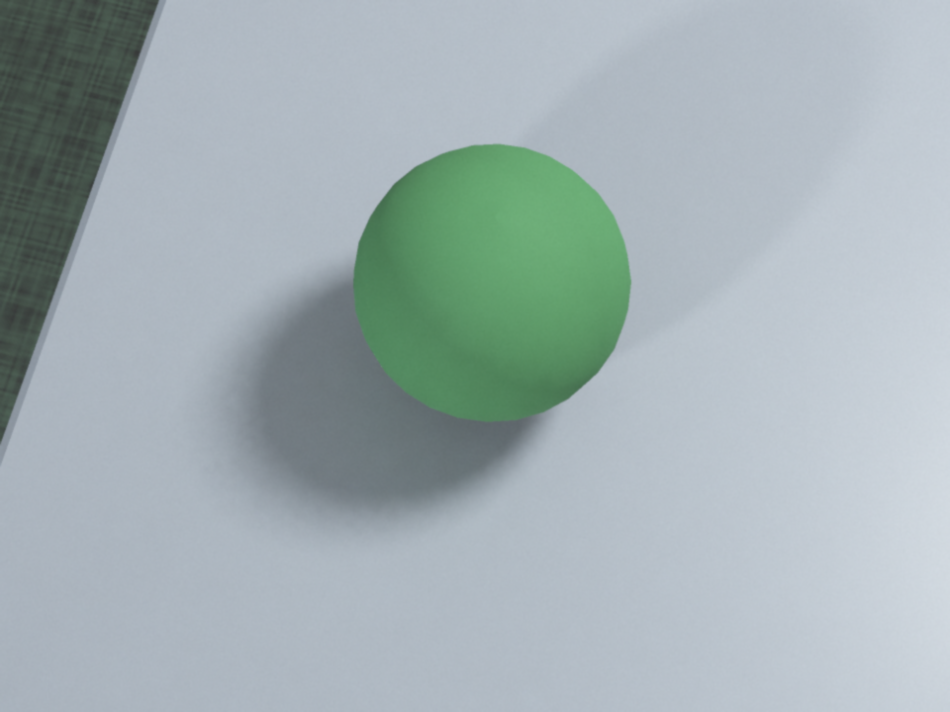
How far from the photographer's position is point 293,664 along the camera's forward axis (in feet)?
1.676

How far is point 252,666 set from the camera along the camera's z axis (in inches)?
20.08

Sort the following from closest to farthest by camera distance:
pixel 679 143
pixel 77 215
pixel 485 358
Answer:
pixel 485 358, pixel 679 143, pixel 77 215

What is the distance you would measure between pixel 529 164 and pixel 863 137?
4.09 inches

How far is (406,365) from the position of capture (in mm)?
504

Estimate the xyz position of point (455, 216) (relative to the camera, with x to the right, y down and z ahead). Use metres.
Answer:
(-0.004, -0.027, 0.494)

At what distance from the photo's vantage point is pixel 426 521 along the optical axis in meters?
0.526

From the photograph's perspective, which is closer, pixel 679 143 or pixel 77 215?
pixel 679 143

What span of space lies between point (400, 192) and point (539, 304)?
1.51 inches

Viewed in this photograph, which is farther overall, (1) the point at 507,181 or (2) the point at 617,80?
(2) the point at 617,80

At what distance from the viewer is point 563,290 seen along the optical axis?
494mm

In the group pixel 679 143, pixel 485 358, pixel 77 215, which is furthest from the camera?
pixel 77 215

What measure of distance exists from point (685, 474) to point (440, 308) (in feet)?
0.244

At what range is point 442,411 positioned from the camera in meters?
0.516

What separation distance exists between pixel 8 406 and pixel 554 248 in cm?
104.4

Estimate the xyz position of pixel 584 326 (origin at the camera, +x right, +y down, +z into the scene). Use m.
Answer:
(0.022, -0.006, 0.499)

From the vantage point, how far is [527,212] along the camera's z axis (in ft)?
1.623

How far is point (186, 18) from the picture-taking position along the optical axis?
1.884 feet

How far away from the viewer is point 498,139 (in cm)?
56.6

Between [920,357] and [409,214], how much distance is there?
0.124 meters

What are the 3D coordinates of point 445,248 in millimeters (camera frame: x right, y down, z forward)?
(-6, -21, 493)

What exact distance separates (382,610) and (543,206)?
90 millimetres
